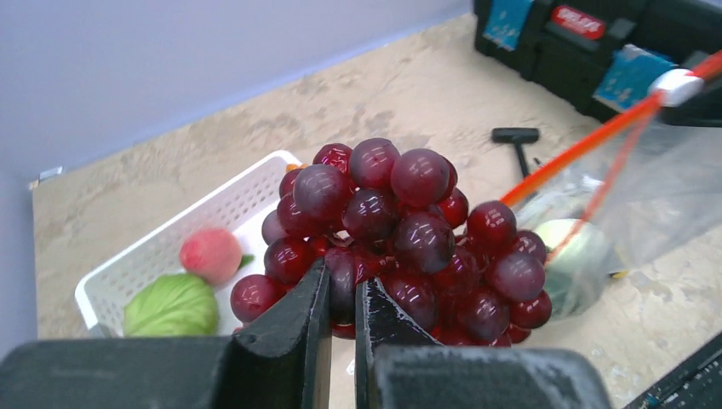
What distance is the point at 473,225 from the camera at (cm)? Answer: Estimated at 15.4 cm.
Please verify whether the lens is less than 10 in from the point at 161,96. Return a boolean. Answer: False
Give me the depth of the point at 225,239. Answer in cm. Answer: About 46.7 cm.
